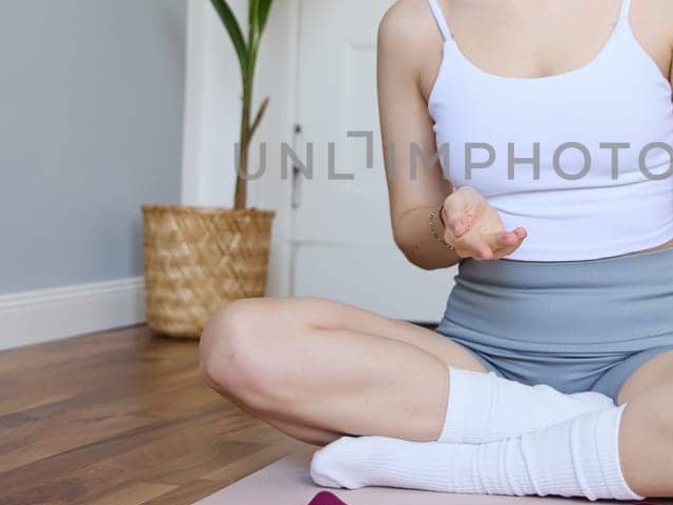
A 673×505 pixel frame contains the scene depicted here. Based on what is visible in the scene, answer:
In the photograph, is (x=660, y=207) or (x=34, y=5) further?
(x=34, y=5)

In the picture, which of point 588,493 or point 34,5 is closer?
point 588,493

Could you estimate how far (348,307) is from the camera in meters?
1.66

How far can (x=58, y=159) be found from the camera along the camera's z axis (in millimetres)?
3064

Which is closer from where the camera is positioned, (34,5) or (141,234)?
(34,5)

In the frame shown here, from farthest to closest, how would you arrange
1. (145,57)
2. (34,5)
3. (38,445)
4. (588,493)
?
1. (145,57)
2. (34,5)
3. (38,445)
4. (588,493)

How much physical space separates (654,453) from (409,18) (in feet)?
2.24

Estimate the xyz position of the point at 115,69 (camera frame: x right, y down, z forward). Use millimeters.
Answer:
(-537, -447, 3290)

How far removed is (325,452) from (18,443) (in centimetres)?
56

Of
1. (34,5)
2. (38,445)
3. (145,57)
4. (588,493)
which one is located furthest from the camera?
(145,57)

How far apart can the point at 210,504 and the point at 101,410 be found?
711 millimetres

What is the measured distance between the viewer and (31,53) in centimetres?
292

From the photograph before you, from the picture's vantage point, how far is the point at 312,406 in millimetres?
1570

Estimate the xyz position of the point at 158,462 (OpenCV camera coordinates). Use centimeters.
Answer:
(-23, 27, 178)

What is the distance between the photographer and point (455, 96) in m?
1.66

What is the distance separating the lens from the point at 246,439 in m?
1.95

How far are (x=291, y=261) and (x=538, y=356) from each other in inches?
89.5

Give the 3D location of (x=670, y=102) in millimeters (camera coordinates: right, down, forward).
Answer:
(418, -187, 1628)

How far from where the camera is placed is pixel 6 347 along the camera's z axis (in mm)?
2900

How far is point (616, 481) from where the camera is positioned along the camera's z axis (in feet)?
4.69

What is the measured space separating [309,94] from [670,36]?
88.9 inches

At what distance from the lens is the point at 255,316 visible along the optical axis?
5.13ft

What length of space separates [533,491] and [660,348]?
242mm
